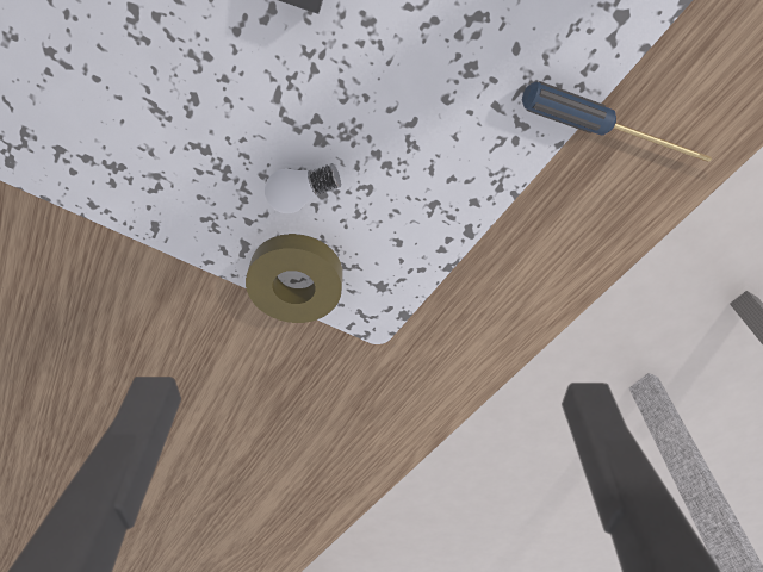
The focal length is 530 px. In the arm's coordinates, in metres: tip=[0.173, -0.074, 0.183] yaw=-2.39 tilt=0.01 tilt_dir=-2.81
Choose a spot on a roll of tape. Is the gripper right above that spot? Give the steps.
Roll of tape: pixel (298, 259)
Where the gripper would land: (373, 58)
Offset right in the image ~ -0.052 m
Offset up in the image ~ -0.133 m
Image right, in the arm's axes = (cos(yaw), sin(yaw)) = (cos(-2.39), sin(-2.39)) = (-0.731, -0.683)
Image up, in the arm's axes = (-sin(yaw), cos(yaw)) = (0.683, -0.731)
Move = offset right * image right + offset up * image up = -0.052 * (-0.731, -0.683) + (-0.133) * (0.683, -0.731) = (-0.053, 0.133) m
New position = tip + move = (0.173, -0.074) + (-0.053, 0.133) = (0.120, 0.059) m
Distance to move = sqrt((-0.053)**2 + 0.133**2) = 0.143 m
Lined up (within 0.02 m)? 0.143 >= 0.02, so no
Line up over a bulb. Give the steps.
Bulb: pixel (299, 187)
Where the gripper would land: (373, 58)
Offset right in the image ~ -0.046 m
Offset up in the image ~ -0.073 m
Image right, in the arm's axes = (cos(yaw), sin(yaw)) = (cos(-2.39), sin(-2.39)) = (-0.731, -0.683)
Image up, in the arm's axes = (-sin(yaw), cos(yaw)) = (0.683, -0.731)
Move = offset right * image right + offset up * image up = -0.046 * (-0.731, -0.683) + (-0.073) * (0.683, -0.731) = (-0.016, 0.085) m
New position = tip + move = (0.173, -0.074) + (-0.016, 0.085) = (0.157, 0.011) m
Distance to move = sqrt((-0.016)**2 + 0.085**2) = 0.086 m
Lined up before the move (within 0.02 m)? 0.086 >= 0.02, so no
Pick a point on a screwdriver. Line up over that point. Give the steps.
Screwdriver: pixel (584, 114)
Where the gripper would land: (373, 58)
Offset right in the image ~ 0.127 m
Offset up in the image ~ -0.025 m
Image right, in the arm's axes = (cos(yaw), sin(yaw)) = (cos(-2.39), sin(-2.39)) = (-0.731, -0.683)
Image up, in the arm's axes = (-sin(yaw), cos(yaw)) = (0.683, -0.731)
Move = offset right * image right + offset up * image up = 0.127 * (-0.731, -0.683) + (-0.025) * (0.683, -0.731) = (-0.110, -0.068) m
New position = tip + move = (0.173, -0.074) + (-0.110, -0.068) = (0.063, -0.142) m
Distance to move = sqrt((-0.110)**2 + (-0.068)**2) = 0.129 m
Lined up before the move (within 0.02 m)? 0.129 >= 0.02, so no
